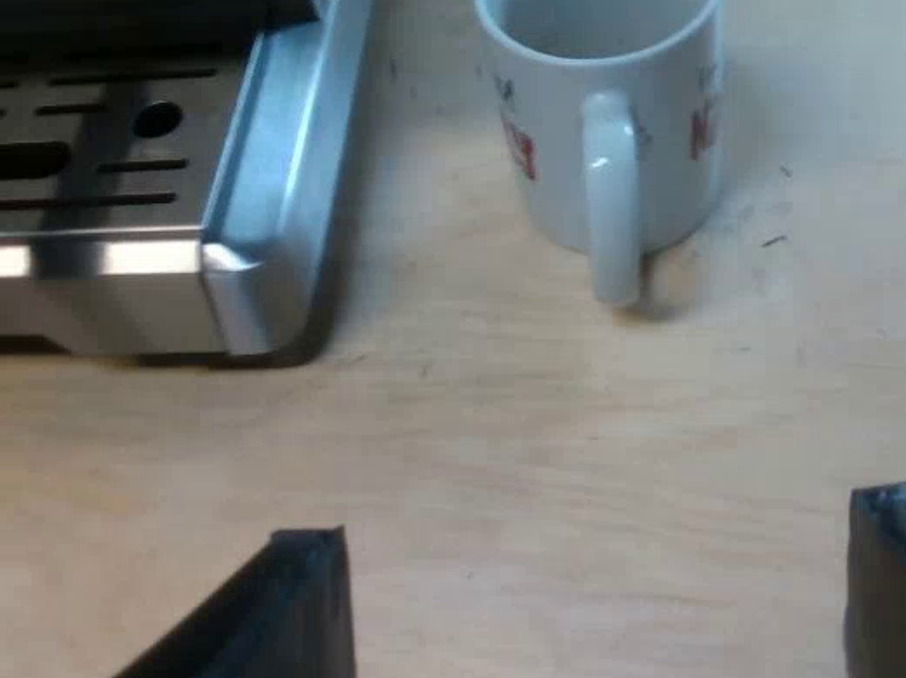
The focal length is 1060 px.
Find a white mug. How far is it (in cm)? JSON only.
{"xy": [600, 86], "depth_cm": 33.7}
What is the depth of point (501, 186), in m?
0.441
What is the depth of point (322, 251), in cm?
40.2
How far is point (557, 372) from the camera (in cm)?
38.4
